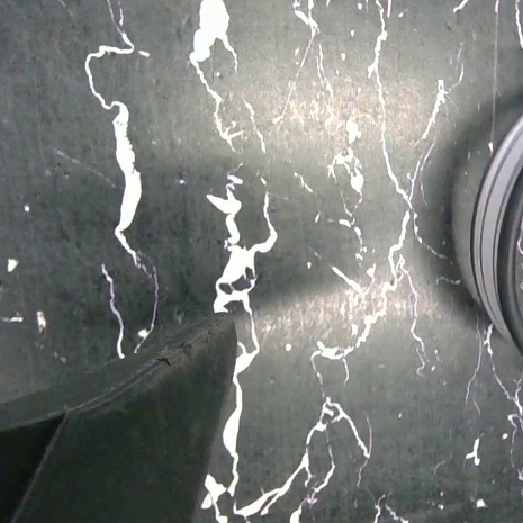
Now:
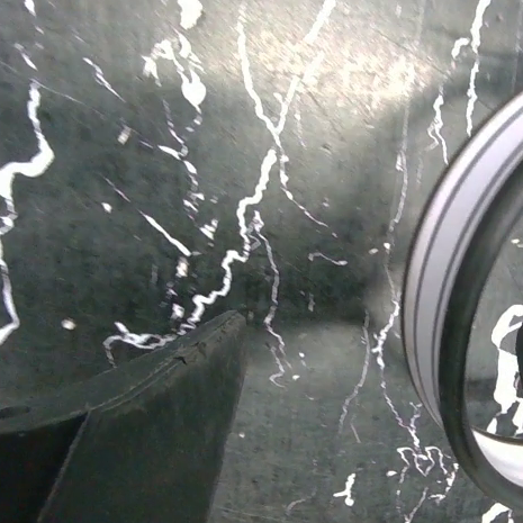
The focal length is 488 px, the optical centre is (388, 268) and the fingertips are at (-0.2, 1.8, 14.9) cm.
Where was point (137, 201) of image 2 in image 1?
[327, 258]
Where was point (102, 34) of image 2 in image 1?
[303, 156]
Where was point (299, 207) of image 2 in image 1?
[427, 247]
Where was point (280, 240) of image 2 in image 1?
[416, 272]
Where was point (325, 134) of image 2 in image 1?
[439, 194]
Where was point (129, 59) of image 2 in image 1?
[318, 168]
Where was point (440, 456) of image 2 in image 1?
out of view
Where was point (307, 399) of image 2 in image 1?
[442, 384]
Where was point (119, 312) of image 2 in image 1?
[320, 334]
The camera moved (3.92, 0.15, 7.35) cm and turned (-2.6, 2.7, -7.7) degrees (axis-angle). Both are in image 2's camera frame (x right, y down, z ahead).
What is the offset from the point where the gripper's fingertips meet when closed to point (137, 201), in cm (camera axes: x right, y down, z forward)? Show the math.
Same point in image 1: (327, 258)
Lens distortion: small
Without the rotation = (327, 258) rotated by (2.6, -2.7, 7.7) degrees = (307, 226)
Shift in x = 307 - 137 = 170 px
Pixels from centre = 307 - 388 = -81 px
Depth = (focal length × move right - pixels from centre × move ahead) / shift = (488 × 3.92 - (-81) × 7.35) / 170 = (1912.96 - (-595.35)) / 170 = 2508.31 / 170 = 14.8 cm
Right of the camera = (x - centre x) × depth / focal length = (137 - 388) × 14.8 / 488 = -7.6 cm
Down from the camera = (y - centre y) × depth / focal length = (201 - 268) × 14.8 / 488 = -2.0 cm
From the fingertips = (right, down, depth) - fingertips = (-7.6, -2.0, 14.8) - (-0.2, 1.8, 14.9) = (-7.4, -3.8, -0.1) cm
Between the fingers? no
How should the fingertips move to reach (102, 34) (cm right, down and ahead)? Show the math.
Same point in image 1: (303, 156)
Lens distortion: small
Without the rotation = (303, 156) rotated by (2.6, -2.7, 7.7) degrees = (296, 119)
Shift in x = 296 - 102 = 194 px
Pixels from centre = 296 - 388 = -92 px
Depth = (focal length × move right - pixels from centre × move ahead) / shift = (488 × 3.92 - (-92) × 7.35) / 194 = (1912.96 - (-676.2)) / 194 = 2589.16 / 194 = 13.3 cm
Right of the camera ≈ -7.9 cm
Down from the camera ≈ -6.5 cm
From the fingertips = (right, down, depth) - fingertips = (-7.9, -6.5, 13.3) - (-0.2, 1.8, 14.9) = (-7.7, -8.3, -1.6) cm
Between the fingers? no
